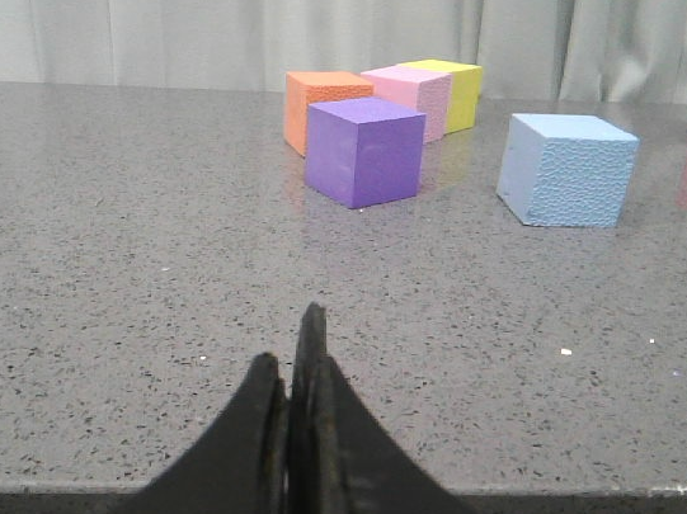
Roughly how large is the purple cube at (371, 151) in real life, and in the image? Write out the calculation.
Physical span ≈ 8.0 cm
Endpoints: (307, 149), (420, 154)
Span in pixels = √((420 − 307)² + (154 − 149)²) = 113 px
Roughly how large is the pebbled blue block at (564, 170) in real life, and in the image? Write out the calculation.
Physical span ≈ 8.0 cm
Endpoints: (504, 159), (627, 183)
Span in pixels = √((627 − 504)² + (183 − 159)²) = 125 px
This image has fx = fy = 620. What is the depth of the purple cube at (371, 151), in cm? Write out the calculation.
Depth = focal length × physical span / span in pixels = 620 × 8.0 / 113 = 43.9 cm
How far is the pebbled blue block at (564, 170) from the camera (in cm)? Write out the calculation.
Depth = focal length × physical span / span in pixels = 620 × 8.0 / 125 = 39.7 cm
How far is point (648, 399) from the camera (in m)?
0.249
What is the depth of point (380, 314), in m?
0.300
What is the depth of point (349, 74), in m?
0.549
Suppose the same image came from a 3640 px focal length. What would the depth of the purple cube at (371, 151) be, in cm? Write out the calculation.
Depth = focal length × physical span / span in pixels = 3640 × 8.0 / 113 = 257.7 cm
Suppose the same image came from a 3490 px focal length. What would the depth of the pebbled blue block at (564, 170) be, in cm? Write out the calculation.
Depth = focal length × physical span / span in pixels = 3490 × 8.0 / 125 = 223.4 cm
